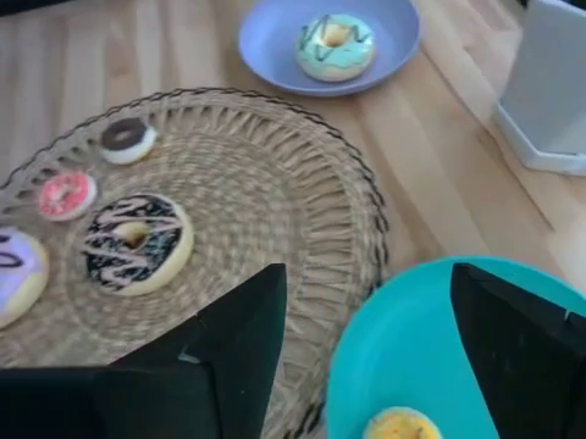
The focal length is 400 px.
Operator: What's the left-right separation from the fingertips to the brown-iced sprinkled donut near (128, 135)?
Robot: left 20.6 centimeters
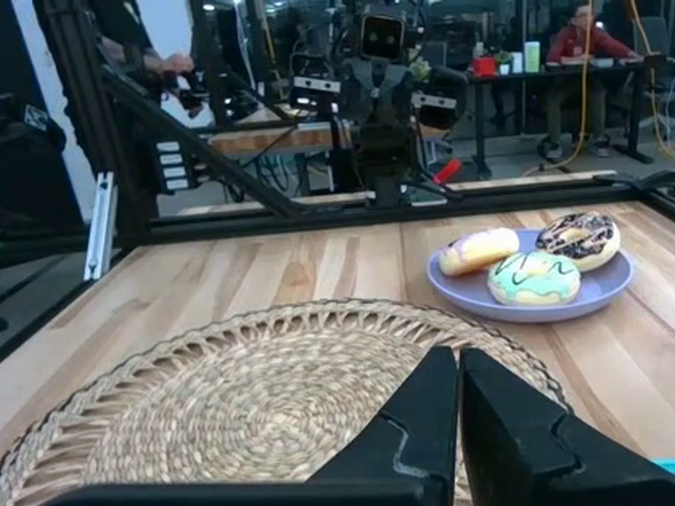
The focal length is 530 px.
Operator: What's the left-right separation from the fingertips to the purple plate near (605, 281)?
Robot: right 16.7 centimeters
